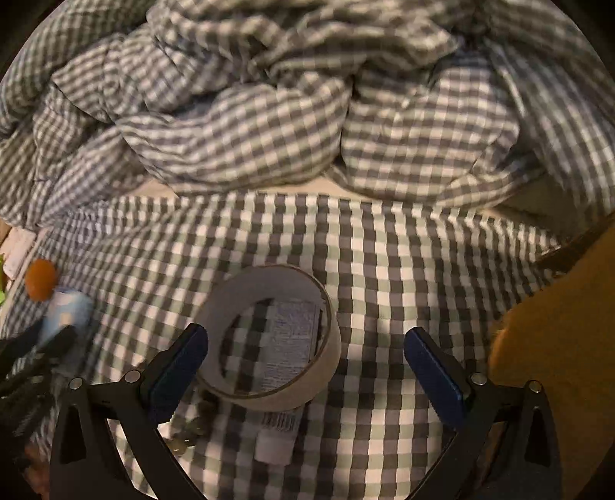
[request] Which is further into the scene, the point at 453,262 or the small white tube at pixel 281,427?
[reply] The point at 453,262 is further.
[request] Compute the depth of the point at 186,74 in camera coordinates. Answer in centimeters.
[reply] Somewhere near 15.3 centimeters.
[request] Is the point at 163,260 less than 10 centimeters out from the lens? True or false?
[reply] False
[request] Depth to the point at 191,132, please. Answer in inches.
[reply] Its depth is about 7.9 inches.
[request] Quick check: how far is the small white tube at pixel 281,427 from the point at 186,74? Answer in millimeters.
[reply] It comes to 288 millimeters.
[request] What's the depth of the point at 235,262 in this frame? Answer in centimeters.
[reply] I'd say 17.9 centimeters.
